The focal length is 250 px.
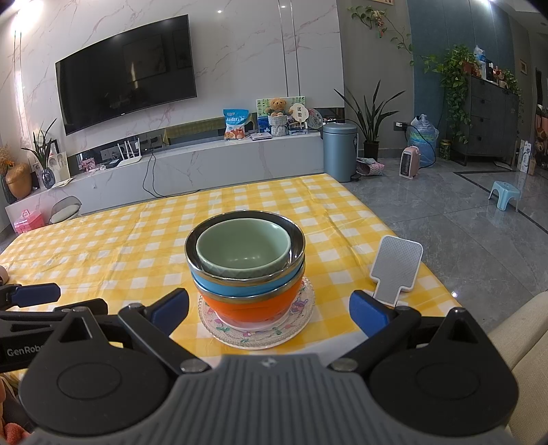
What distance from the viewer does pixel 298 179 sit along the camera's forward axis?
0.73 m

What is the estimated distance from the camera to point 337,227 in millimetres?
492

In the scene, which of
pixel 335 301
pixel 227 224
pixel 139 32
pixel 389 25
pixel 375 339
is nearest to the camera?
pixel 375 339

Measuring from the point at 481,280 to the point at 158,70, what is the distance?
92.69 inches

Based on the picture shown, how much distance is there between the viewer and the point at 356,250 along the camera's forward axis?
1.372 ft

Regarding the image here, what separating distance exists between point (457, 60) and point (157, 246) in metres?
2.88

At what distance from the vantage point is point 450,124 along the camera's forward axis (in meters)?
2.01

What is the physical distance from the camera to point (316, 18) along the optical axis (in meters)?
1.53

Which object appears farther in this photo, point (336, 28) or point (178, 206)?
point (336, 28)

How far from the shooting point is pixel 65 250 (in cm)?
50.4

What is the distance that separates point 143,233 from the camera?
54.2 cm

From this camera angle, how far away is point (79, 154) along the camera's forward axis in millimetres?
1790

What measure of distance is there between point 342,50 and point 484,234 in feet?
5.77

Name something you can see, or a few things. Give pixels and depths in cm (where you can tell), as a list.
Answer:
- nested bowls (245,264)
- marble wall (240,50): 162.3 cm

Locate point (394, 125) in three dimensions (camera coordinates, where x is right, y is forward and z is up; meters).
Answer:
(1.174, 2.077, 0.995)

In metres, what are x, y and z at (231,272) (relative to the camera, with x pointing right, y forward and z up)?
(-0.034, 0.224, -0.037)

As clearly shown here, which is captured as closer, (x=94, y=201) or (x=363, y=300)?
(x=363, y=300)

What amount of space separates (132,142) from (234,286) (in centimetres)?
209.3
